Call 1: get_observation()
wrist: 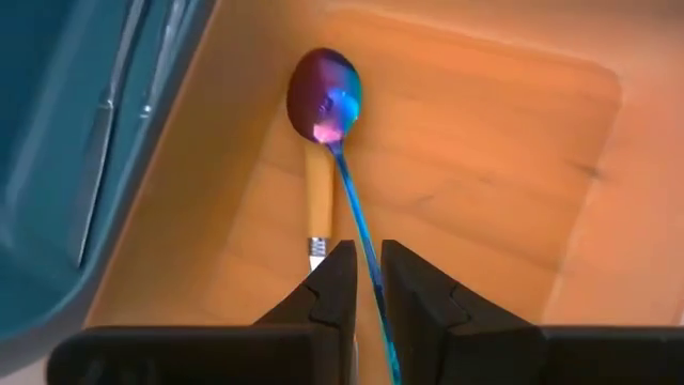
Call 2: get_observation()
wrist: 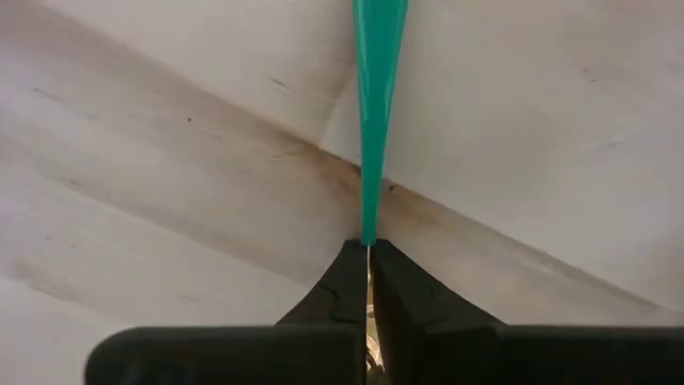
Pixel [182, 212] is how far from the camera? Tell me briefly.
11.2 cm.

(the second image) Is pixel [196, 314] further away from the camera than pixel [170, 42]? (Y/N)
Y

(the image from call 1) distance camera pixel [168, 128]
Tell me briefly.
14.4 cm, roughly.

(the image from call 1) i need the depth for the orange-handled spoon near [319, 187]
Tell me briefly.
It's about 19.0 cm away.

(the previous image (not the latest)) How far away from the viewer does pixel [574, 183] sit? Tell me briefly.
Estimated at 16.7 cm.

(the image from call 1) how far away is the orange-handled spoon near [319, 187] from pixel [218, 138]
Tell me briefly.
Just about 5.8 cm.

